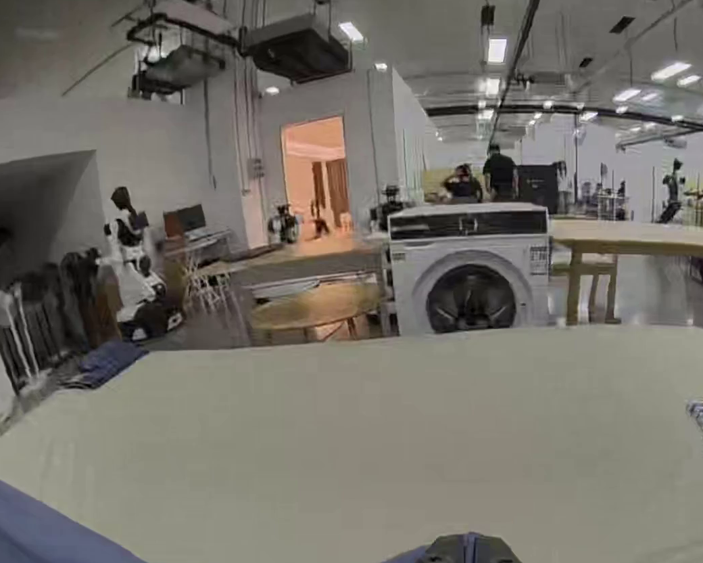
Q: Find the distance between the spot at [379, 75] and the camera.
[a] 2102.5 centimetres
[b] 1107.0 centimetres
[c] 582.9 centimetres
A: c
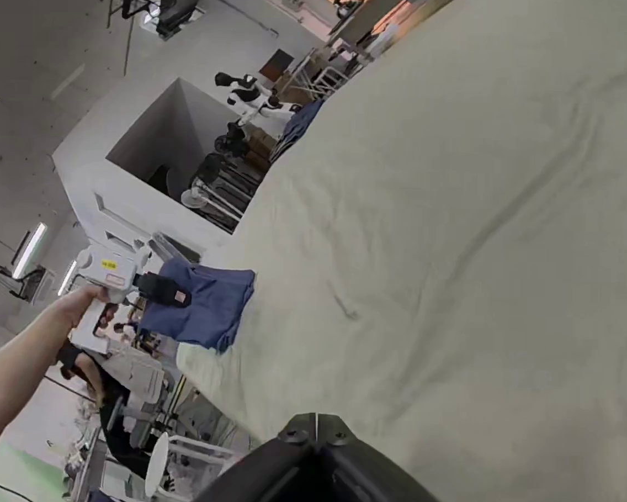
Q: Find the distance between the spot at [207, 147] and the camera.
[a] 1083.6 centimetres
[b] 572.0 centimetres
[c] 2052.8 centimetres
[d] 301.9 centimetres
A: b
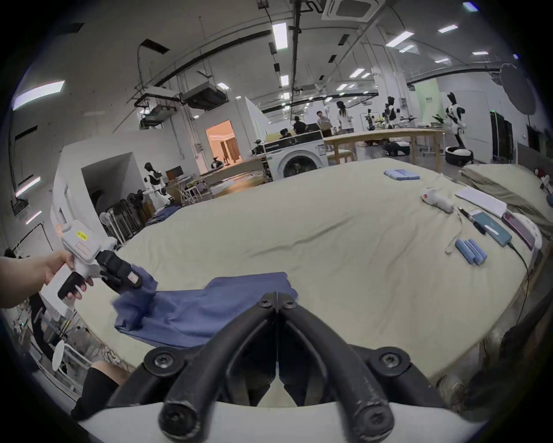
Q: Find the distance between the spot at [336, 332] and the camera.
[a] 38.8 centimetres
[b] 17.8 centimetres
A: b
